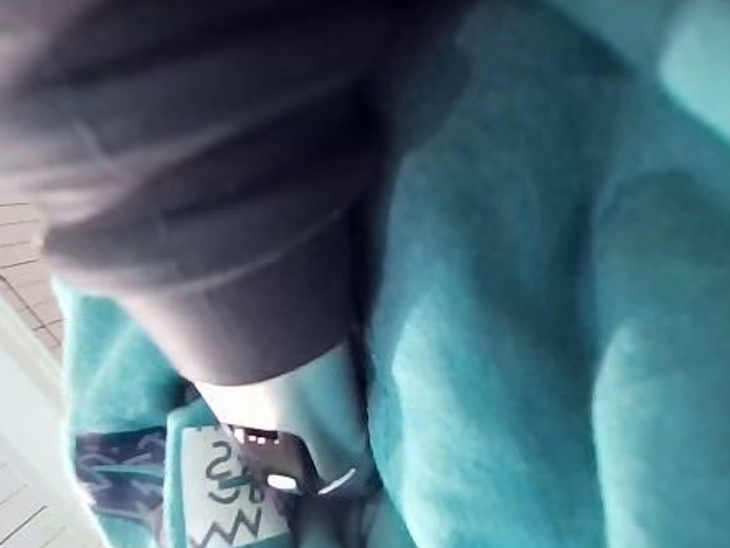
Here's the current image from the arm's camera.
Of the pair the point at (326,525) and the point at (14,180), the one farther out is the point at (326,525).
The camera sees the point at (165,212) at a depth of 5.1 centimeters.
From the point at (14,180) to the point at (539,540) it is 6.4 centimeters.
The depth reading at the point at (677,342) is 4.6 centimeters.
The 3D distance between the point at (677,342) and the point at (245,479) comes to 5.9 centimeters.
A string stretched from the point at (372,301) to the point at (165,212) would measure 2.5 centimeters.
